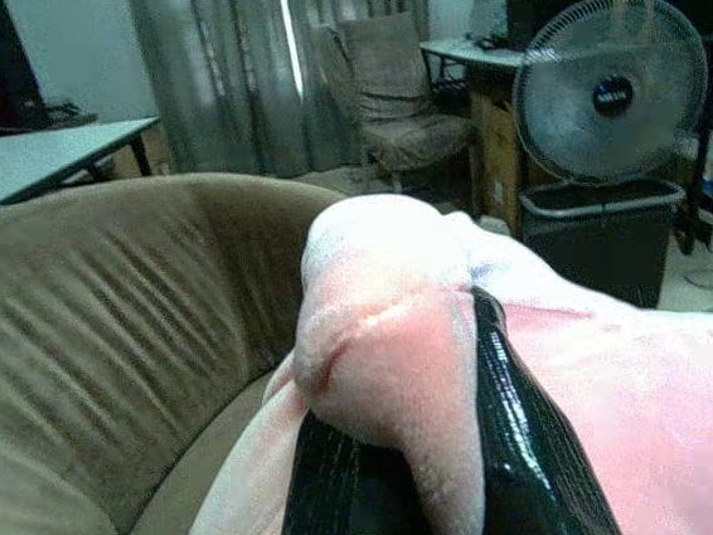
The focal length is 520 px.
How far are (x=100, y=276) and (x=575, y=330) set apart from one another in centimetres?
70.9

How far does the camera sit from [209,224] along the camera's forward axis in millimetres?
834

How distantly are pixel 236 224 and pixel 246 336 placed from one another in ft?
0.60

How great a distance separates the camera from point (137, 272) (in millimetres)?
743

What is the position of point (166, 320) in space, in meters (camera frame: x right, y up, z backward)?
(-0.272, -0.076, -0.751)

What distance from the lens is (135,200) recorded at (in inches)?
31.24

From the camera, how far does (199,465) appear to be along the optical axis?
0.72 m

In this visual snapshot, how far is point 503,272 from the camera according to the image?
0.12 meters

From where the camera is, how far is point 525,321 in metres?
0.12

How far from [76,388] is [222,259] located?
28.7cm

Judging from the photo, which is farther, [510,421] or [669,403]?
[669,403]

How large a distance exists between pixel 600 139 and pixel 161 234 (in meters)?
1.06

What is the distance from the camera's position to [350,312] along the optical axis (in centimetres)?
6.1

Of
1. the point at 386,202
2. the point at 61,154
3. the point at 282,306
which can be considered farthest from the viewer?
the point at 61,154

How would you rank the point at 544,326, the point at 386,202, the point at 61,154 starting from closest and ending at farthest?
the point at 386,202
the point at 544,326
the point at 61,154

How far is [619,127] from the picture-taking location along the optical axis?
125.6cm

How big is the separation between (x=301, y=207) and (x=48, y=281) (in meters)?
0.38

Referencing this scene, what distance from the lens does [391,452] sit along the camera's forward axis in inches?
2.37

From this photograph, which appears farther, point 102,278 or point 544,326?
point 102,278

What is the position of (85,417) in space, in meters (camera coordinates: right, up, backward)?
(-0.317, -0.175, -0.616)

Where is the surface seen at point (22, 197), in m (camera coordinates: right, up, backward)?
(-0.552, 0.117, -0.871)

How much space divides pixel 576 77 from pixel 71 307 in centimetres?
118.2

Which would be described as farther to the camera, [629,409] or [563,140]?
[563,140]
